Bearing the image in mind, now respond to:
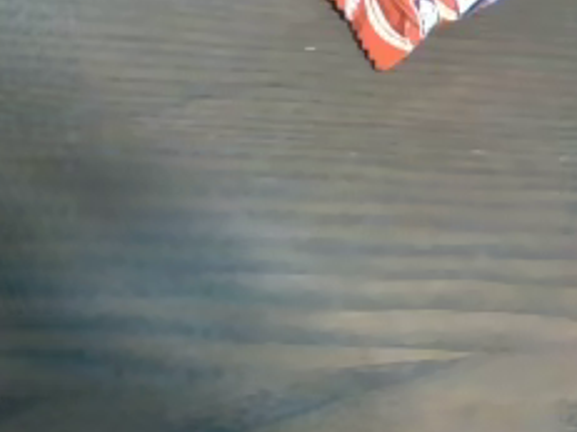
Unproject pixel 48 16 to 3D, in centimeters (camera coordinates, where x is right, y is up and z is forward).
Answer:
(-6.7, 5.6, 22.3)

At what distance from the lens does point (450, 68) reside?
0.261 m

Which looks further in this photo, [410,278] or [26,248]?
[410,278]

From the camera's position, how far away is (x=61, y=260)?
0.194 meters

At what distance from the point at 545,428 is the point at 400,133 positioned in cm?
9.1

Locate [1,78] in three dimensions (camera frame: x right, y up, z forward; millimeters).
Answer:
(-76, 36, 210)

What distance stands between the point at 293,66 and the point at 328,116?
0.019 meters

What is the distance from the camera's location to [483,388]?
0.704 ft

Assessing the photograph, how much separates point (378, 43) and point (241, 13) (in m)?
0.043

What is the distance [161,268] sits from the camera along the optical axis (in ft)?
0.659

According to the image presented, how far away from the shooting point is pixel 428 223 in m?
0.232

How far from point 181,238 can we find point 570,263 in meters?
0.115

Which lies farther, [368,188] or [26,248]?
[368,188]

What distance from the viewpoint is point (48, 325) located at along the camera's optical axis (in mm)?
186

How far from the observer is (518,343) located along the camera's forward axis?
22.4 centimetres

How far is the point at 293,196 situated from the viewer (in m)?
0.222

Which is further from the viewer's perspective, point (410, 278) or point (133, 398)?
point (410, 278)

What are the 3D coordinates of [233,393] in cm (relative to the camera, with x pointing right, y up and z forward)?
(-1.3, -4.2, 19.3)

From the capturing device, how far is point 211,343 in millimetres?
197

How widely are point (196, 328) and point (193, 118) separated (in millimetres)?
60

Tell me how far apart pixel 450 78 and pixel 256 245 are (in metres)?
0.092
